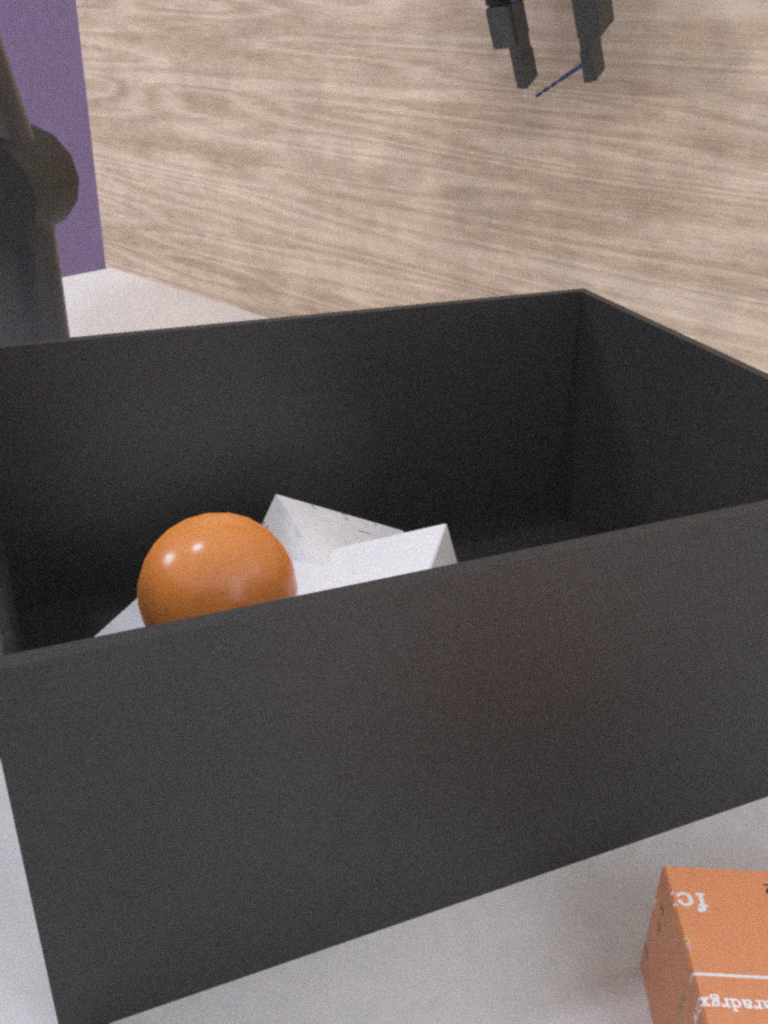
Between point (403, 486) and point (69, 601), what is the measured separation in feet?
0.76

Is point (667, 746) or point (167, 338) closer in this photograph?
point (667, 746)

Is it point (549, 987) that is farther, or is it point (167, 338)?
point (167, 338)

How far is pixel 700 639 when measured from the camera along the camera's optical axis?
0.40 metres

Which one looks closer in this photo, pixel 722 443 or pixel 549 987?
pixel 549 987

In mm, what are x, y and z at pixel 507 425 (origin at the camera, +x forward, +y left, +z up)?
(676, -87, 61)

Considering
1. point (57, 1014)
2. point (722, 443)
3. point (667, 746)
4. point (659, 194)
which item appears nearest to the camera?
point (57, 1014)

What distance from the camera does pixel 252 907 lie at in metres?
0.36

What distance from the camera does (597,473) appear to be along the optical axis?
667 mm

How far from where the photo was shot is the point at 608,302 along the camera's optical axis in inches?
24.68

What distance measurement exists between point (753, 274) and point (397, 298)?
374 mm

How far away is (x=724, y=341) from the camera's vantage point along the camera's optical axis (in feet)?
2.56

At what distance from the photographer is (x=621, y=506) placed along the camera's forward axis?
2.122ft

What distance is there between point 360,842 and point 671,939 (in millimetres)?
119

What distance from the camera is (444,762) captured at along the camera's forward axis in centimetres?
36.8

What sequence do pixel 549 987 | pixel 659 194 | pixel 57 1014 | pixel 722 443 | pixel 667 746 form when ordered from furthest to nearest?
pixel 659 194 → pixel 722 443 → pixel 667 746 → pixel 549 987 → pixel 57 1014

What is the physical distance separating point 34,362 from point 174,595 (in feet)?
0.69

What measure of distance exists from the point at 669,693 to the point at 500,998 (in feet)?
0.46

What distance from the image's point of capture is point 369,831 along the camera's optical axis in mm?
369

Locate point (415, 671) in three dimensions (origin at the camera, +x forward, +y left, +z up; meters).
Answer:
(0.340, -0.011, -0.057)

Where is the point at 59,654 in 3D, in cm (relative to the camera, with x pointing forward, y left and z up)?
(28.2, 9.6, -4.2)

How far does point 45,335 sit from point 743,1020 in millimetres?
771

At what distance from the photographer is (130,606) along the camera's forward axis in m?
0.54
